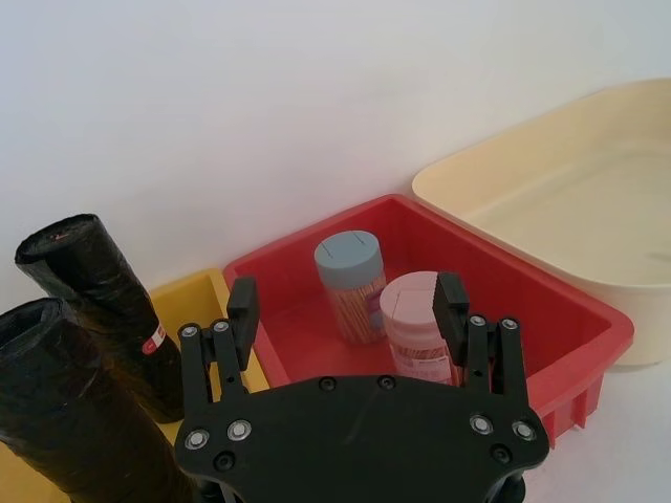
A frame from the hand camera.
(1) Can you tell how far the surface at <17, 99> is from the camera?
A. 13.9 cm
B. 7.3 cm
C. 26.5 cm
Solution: C
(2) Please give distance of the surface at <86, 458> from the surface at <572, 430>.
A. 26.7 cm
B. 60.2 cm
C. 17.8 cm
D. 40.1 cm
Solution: A
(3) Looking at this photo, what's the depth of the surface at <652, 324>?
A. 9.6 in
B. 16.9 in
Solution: A
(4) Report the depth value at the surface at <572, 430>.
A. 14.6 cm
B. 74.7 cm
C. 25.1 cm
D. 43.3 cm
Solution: C
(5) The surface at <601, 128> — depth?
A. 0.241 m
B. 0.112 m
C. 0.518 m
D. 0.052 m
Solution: C
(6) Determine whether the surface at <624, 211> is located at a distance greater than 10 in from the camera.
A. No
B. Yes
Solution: B
